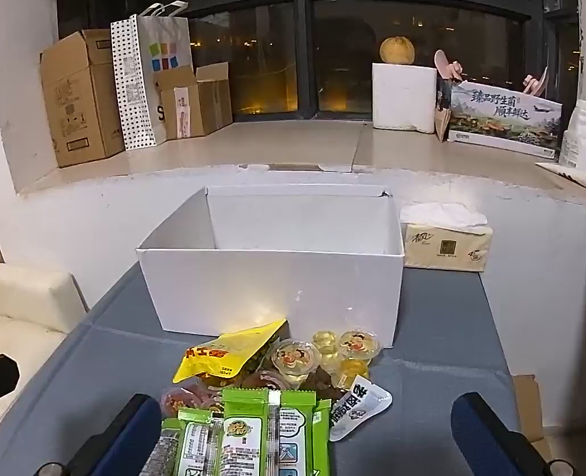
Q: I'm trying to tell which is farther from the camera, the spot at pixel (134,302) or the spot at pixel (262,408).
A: spot at pixel (134,302)
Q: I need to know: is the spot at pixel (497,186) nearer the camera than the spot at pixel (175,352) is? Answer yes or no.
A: no
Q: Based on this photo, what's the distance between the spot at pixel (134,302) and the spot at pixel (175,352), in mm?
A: 142
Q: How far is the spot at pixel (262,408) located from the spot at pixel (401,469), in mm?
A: 131
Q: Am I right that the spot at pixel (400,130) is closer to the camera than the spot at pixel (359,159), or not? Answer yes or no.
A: no
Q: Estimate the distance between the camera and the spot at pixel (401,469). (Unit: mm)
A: 234
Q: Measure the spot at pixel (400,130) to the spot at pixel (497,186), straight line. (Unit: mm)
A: 405
